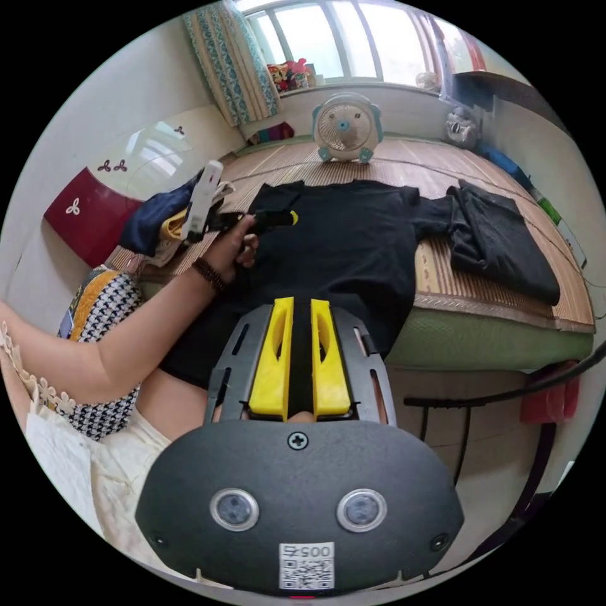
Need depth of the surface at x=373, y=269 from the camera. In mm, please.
313 mm
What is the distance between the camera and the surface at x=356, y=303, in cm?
26.9 cm
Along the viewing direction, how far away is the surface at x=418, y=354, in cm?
30.2 cm
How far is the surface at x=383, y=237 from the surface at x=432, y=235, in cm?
13.2 cm
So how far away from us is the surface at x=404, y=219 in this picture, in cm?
37.2 cm
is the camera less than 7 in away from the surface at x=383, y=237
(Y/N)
N
